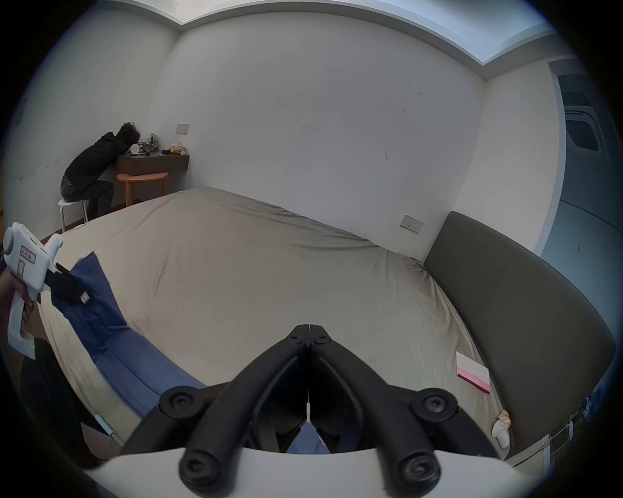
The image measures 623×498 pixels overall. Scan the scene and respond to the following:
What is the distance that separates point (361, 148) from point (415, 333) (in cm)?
116.6

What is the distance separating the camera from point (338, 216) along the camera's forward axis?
135.8 centimetres

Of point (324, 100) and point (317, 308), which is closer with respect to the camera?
point (317, 308)

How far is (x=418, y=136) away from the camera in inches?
40.18

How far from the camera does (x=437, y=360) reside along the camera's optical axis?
1.568 feet

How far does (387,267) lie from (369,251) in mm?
191

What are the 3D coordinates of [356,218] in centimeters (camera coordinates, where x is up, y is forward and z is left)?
(23.0, 134.2, -33.8)

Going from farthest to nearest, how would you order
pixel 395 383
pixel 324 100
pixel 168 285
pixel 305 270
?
pixel 324 100 → pixel 305 270 → pixel 168 285 → pixel 395 383

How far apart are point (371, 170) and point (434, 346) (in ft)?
3.727

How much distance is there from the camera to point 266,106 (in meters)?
1.085

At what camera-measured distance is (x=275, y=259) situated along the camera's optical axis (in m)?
0.754

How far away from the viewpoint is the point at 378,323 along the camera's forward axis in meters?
0.593

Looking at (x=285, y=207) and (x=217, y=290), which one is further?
(x=285, y=207)

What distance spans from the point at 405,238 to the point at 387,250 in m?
0.187

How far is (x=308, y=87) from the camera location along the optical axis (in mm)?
992

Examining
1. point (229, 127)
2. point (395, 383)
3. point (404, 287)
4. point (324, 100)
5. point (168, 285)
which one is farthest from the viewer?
point (229, 127)

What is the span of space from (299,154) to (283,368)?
1.365 meters

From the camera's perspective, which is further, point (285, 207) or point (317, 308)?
point (285, 207)

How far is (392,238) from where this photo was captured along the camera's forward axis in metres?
1.354

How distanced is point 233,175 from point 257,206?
15.40 inches

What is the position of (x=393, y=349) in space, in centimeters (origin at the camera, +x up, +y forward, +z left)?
(-32.2, 49.5, -26.2)

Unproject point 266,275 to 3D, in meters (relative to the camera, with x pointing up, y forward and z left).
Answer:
(-0.095, 0.646, 0.161)

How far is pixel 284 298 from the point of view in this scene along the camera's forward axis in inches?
22.49
